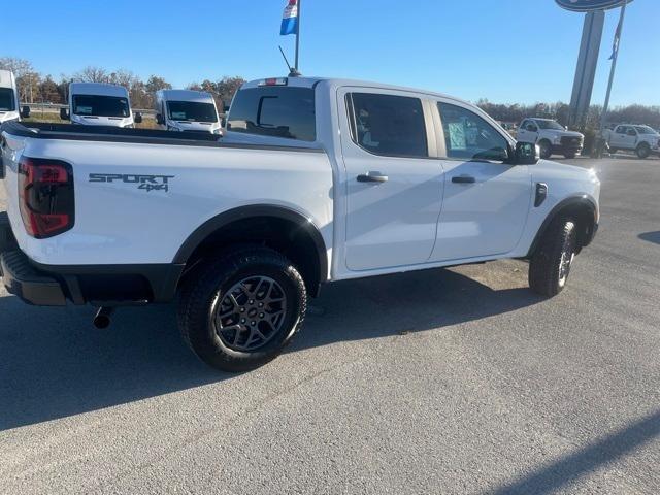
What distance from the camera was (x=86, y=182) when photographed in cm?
275

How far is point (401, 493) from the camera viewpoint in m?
2.46

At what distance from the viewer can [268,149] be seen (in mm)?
3367

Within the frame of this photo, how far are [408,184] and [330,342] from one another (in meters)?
1.35

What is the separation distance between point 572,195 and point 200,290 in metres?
3.78

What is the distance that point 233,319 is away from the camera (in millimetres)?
3451

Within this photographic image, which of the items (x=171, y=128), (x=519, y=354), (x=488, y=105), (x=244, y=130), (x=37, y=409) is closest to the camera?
(x=37, y=409)

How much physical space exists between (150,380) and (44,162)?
1492 mm

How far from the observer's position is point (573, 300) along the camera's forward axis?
5309mm

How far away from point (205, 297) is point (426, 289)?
2.82m

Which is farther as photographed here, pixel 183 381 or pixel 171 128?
pixel 171 128

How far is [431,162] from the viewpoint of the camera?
163 inches

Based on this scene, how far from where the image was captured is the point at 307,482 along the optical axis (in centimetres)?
251

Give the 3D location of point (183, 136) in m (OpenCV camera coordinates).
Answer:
(-1.26, -0.95, 4.54)

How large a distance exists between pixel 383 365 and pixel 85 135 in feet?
7.79

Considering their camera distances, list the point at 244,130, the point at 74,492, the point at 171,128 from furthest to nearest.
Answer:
the point at 171,128
the point at 244,130
the point at 74,492

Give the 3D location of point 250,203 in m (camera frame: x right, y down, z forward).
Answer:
(-0.49, -0.27, 3.25)

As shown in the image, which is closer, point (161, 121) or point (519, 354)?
point (519, 354)

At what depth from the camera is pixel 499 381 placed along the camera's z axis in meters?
3.58

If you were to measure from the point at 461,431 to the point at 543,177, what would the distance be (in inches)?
113

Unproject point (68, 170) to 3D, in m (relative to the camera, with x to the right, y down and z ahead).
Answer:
(-1.34, -0.39, 2.71)

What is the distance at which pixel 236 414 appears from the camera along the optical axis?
3055 mm

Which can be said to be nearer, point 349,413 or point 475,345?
point 349,413
